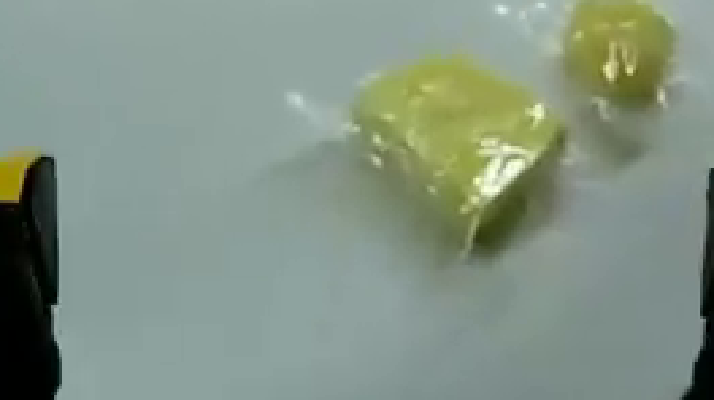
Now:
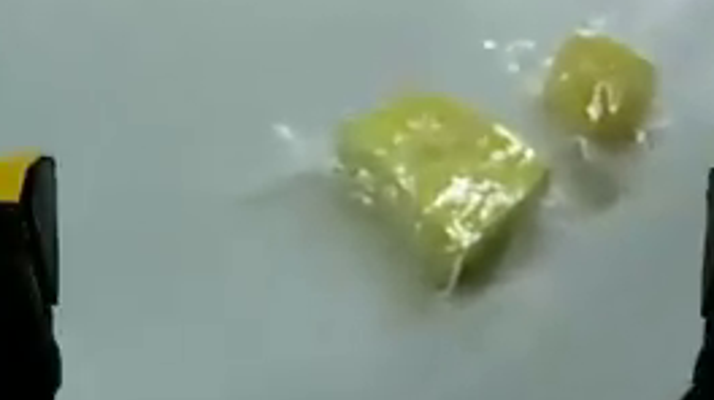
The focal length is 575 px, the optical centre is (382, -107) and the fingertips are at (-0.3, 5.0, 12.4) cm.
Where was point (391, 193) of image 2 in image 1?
[403, 158]
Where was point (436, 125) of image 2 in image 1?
[450, 89]
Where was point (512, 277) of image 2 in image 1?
[531, 237]
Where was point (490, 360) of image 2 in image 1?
[509, 326]
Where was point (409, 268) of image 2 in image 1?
[427, 229]
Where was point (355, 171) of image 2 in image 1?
[369, 136]
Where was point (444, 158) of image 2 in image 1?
[457, 121]
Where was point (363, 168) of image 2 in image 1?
[376, 134]
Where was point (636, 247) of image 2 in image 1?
[657, 205]
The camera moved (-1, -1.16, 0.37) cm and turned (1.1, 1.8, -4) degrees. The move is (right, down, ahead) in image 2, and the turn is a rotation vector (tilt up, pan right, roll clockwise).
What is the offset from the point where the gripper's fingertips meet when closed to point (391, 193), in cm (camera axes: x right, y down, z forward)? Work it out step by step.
Same point in image 1: (403, 158)
Lens distortion: noticeable, but triangulation still works here
Corrected for the turn = (403, 158) rotated by (-1.1, -1.8, 4) degrees = (366, 172)
Disparity in x = 366 − 391 = -25 px
Pixels from centre = 366 − 382 = -16 px
Depth = (focal length × move right − pixels from centre × move ahead) ÷ disparity = (575 × (-1) − (-16) × 0.37) ÷ (-25) = (-575 − (-5.92)) ÷ (-25) = -569.08 ÷ (-25) = 22.8 cm
Right of the camera ≈ 0.4 cm
Down from the camera ≈ 13.2 cm
Offset = (right, down, depth) − fingertips = (0.4, 13.2, 22.8) − (-0.3, 5.0, 12.4) = (0.7, 8.2, 10.4) cm
Is that point where the fingertips would close? no
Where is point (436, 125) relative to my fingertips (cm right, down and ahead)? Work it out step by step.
Same point in image 1: (450, 89)
Lens distortion: too large to triangulate
Depth ≈ 27.3 cm
Right of the camera ≈ 2.8 cm
Down from the camera ≈ 11.8 cm
Offset = (right, down, depth) − fingertips = (2.8, 11.8, 27.3) − (-0.3, 5.0, 12.4) = (3.1, 6.8, 14.9) cm
Is that point where the fingertips would close? no
